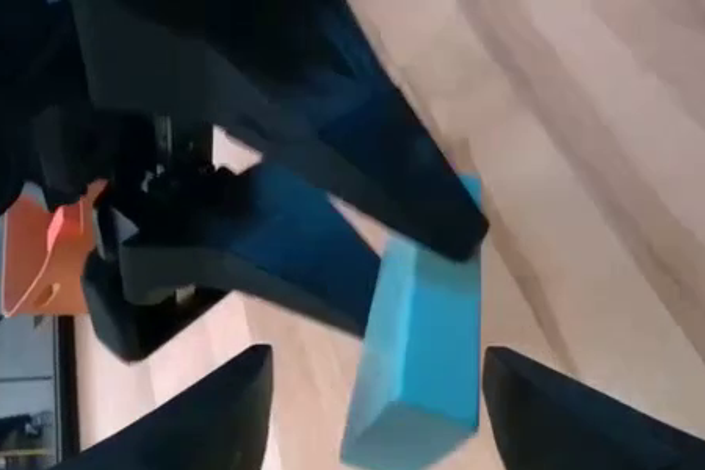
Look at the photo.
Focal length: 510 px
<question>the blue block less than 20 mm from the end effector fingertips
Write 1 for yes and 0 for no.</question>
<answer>0</answer>
